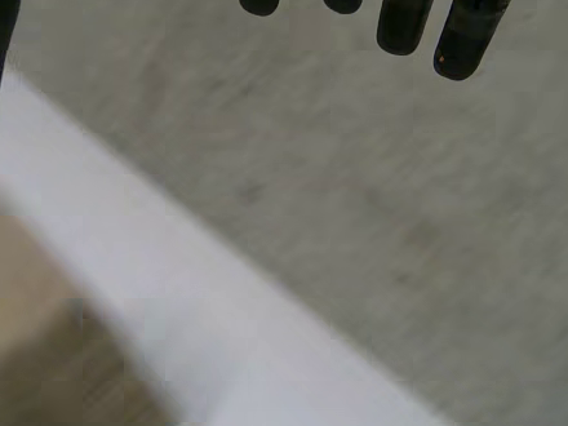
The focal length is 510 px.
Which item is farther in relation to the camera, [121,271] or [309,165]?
[309,165]

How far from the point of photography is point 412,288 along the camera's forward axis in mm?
609

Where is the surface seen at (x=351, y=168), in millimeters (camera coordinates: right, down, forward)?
(77, -52, 597)

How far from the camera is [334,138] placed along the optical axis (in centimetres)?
59.4

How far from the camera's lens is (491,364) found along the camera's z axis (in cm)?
61.0

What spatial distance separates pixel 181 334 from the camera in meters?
0.400

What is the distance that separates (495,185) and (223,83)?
329mm

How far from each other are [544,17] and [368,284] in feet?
1.125

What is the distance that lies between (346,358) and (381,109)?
28.3cm

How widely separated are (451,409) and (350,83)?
1.317 feet

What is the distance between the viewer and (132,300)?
395 millimetres

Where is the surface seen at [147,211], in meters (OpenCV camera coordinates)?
(-0.153, -0.002, 0.560)

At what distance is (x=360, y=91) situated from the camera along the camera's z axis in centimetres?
58.0

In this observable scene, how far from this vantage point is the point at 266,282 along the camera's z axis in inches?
24.45

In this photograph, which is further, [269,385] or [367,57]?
[367,57]

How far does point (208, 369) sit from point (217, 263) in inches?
7.53

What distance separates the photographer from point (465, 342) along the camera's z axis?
61.0 cm

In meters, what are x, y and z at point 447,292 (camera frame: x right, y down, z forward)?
(0.186, 0.090, 0.603)

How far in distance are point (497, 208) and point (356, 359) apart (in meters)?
0.232

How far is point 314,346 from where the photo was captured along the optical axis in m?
0.555

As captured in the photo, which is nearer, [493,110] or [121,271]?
[121,271]
